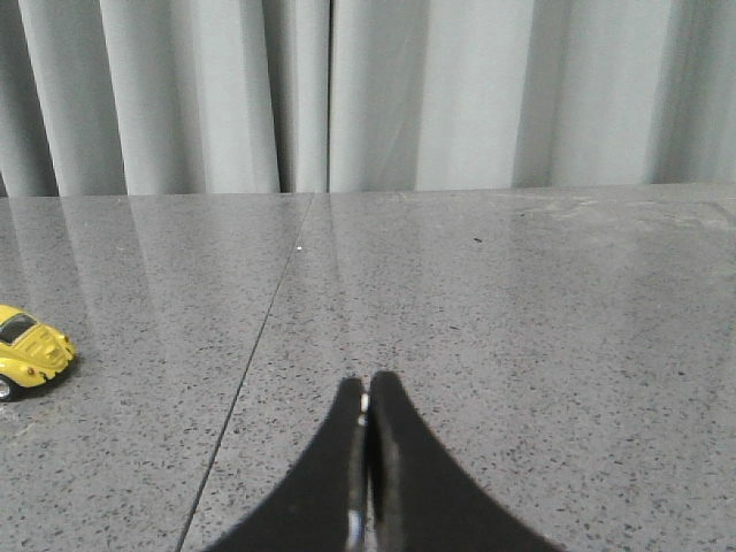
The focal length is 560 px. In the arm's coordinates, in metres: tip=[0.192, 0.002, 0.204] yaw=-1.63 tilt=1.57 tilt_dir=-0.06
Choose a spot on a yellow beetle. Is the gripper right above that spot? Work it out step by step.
Yellow beetle: pixel (37, 351)
Where the gripper would land: below the picture
Error right in the picture ≈ -0.184 m
Error up in the picture ≈ 0.169 m
Picture right, in the arm's axes = (cos(yaw), sin(yaw)) = (cos(-1.63), sin(-1.63)) = (-0.059, -0.998)
Picture up, in the arm's axes = (-sin(yaw), cos(yaw)) = (0.998, -0.059)
Move = error right · picture right + error up · picture up = -0.184 · (-0.059, -0.998) + 0.169 · (0.998, -0.059) = (0.180, 0.174) m
Goal = tip + move = (0.192, 0.002) + (0.180, 0.174) = (0.372, 0.176) m
Distance to move = √(0.180² + 0.174²) = 0.250 m
Lined up (within 0.02 m)? 0.250 ≥ 0.02, so no
